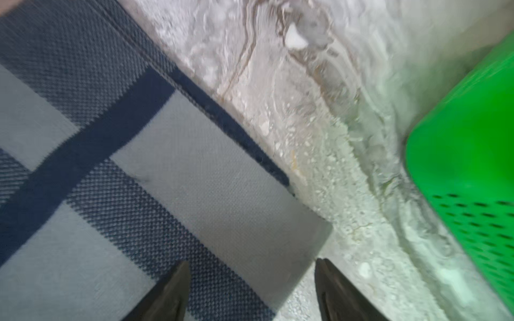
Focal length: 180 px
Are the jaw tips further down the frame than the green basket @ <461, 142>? Yes.
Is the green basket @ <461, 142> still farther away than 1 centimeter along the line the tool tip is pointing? Yes.
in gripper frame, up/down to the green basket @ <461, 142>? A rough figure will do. Nudge it 5 centimeters up.
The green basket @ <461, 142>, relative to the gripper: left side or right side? It's right for the green basket @ <461, 142>.
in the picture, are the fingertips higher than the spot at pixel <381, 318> Yes.
